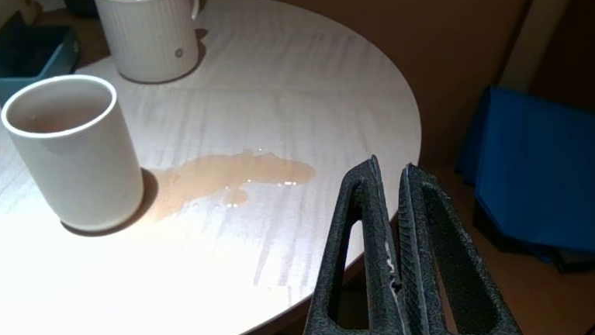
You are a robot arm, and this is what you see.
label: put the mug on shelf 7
**From the spill at (223, 179), how far is the point at (455, 43)?**
~53.4 cm.

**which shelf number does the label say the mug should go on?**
shelf 7

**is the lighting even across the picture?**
no, the tabletop is brightly lit at the lower left while the background is dim.

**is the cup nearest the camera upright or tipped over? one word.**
upright

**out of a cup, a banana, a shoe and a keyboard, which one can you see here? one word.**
cup

**Which is closest to the camera between the point at (153, 299) and the spill at (223, 179)?**
The point at (153, 299).

